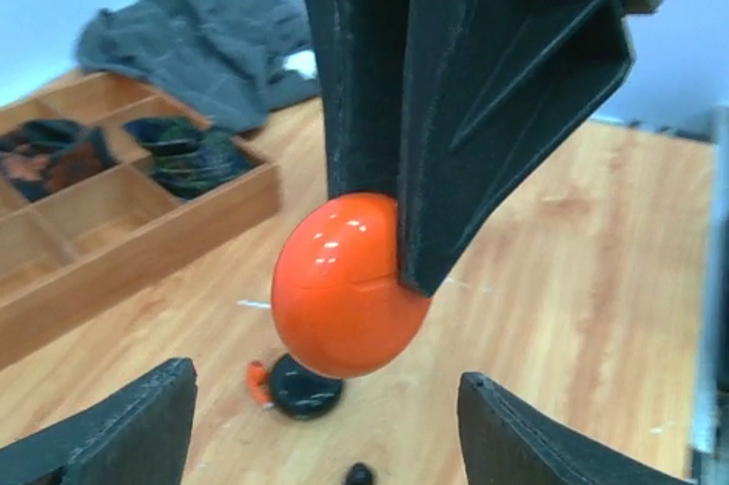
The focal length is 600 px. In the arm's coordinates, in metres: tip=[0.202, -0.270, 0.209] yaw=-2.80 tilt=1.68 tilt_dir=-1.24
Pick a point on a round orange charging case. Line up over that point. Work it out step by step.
Round orange charging case: pixel (344, 314)
Spot straight below the gripper: (322, 378)
Error right in the picture ≈ 0.007 m
Error up in the picture ≈ 0.007 m
Picture right, in the arm's axes = (cos(yaw), sin(yaw)) = (cos(-2.80), sin(-2.80)) = (-0.942, -0.335)
Picture up, in the arm's axes = (-sin(yaw), cos(yaw)) = (0.335, -0.942)
Move = error right × picture right + error up × picture up = 0.007 × (-0.942, -0.335) + 0.007 × (0.335, -0.942) = (-0.004, -0.009) m
Target = tip + move = (0.202, -0.270) + (-0.004, -0.009) = (0.198, -0.279) m
Distance to move = √((-0.004)² + (-0.009)²) = 0.010 m
Lined up before the move (within 0.02 m)? 0.010 < 0.02, so yes
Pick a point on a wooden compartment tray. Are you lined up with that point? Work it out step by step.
Wooden compartment tray: pixel (2, 271)
Spot straight below the gripper: (322, 378)
Error right in the picture ≈ -0.263 m
Error up in the picture ≈ 0.252 m
Picture right, in the arm's axes = (cos(yaw), sin(yaw)) = (cos(-2.80), sin(-2.80)) = (-0.942, -0.335)
Picture up, in the arm's axes = (-sin(yaw), cos(yaw)) = (0.335, -0.942)
Move = error right × picture right + error up × picture up = -0.263 × (-0.942, -0.335) + 0.252 × (0.335, -0.942) = (0.332, -0.149) m
Target = tip + move = (0.202, -0.270) + (0.332, -0.149) = (0.534, -0.419) m
Distance to move = √(0.332² + (-0.149)²) = 0.364 m
Lined up (within 0.02 m)? 0.364 ≥ 0.02, so no
